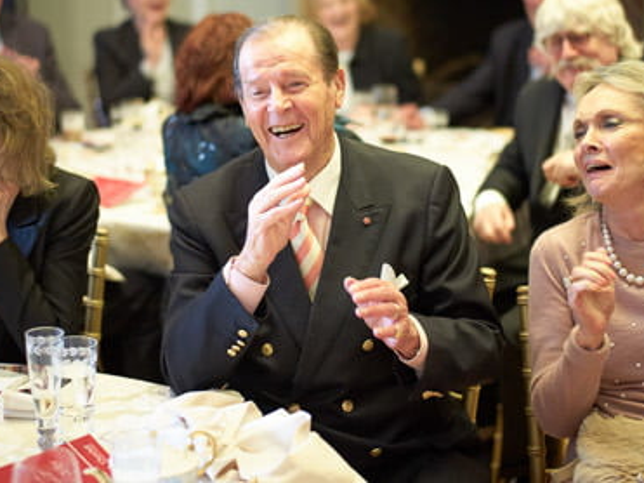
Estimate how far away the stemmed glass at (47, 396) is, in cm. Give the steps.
Endpoints: (43, 326), (43, 450)
Real size ≈ 20.4 cm
Size in the image = 450 - 326 = 124 px
Focal length ≈ 1170 px
Distance = focal length * real size / size in the image = 1170 * 20.4 / 124 = 192.5 cm
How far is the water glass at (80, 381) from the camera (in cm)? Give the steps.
Endpoints: (81, 335), (73, 438)
Real size ≈ 17.3 cm
Size in the image = sqrt((81 - 73)^2 + (438 - 335)^2) = 103 px
Distance = focal length * real size / size in the image = 1170 * 17.3 / 103 = 196.5 cm
